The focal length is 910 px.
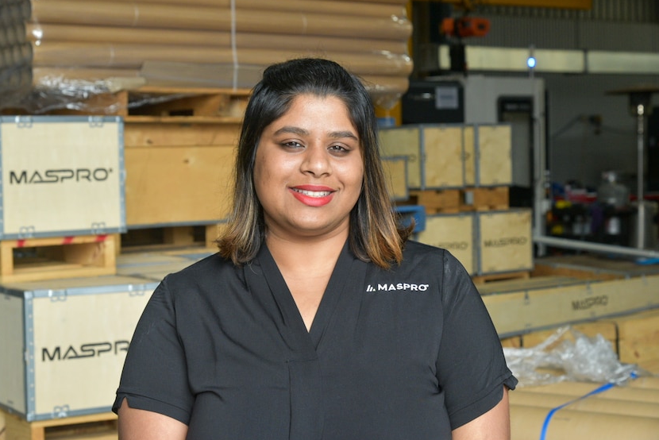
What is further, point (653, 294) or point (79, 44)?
point (653, 294)

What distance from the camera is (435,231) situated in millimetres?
6843

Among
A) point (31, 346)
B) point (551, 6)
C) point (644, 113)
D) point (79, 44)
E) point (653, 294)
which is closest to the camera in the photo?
point (31, 346)

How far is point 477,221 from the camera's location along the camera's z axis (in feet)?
22.9

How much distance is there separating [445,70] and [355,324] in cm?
1020

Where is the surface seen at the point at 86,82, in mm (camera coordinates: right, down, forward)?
(-1161, -659, 4335)

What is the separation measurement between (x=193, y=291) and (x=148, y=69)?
288 centimetres

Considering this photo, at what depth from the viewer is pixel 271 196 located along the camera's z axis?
1829 millimetres

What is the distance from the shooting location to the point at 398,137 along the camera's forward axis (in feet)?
23.6

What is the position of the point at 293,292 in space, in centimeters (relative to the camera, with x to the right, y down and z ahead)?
(-7, 15, 186)

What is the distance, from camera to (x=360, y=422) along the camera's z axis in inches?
67.6

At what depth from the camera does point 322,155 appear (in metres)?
1.79

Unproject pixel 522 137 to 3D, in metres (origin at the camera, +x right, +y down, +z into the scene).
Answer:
(2.56, -1.09, 12.07)

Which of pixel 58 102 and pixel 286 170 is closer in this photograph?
pixel 286 170

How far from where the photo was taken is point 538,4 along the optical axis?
1403 cm

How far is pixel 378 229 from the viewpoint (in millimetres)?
1914

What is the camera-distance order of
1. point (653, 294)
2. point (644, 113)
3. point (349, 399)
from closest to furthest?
point (349, 399), point (653, 294), point (644, 113)

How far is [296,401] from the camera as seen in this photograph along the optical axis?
5.62 ft

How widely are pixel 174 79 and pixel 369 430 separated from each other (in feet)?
10.6

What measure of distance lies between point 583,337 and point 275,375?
96.8 inches

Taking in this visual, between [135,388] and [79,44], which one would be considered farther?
[79,44]

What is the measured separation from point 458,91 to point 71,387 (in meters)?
7.63

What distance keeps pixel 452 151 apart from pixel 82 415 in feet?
13.8
